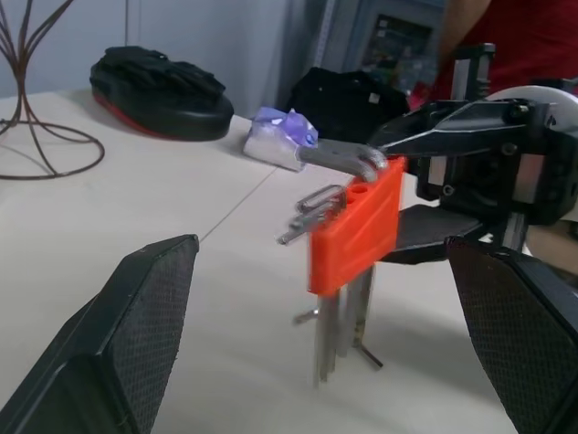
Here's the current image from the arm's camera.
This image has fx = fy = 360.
For this image, determine the depth of the spot at pixel column 165, row 244. A rough figure will do.

Roughly 0.09 m from the viewpoint.

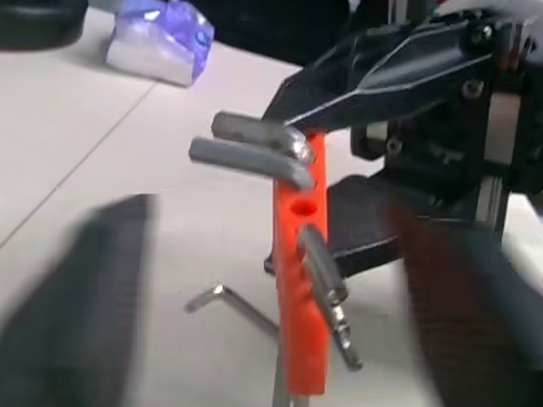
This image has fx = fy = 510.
For this image, determine the depth of the spot at pixel column 477, row 26. A rough figure will do.

Roughly 0.14 m from the viewpoint.

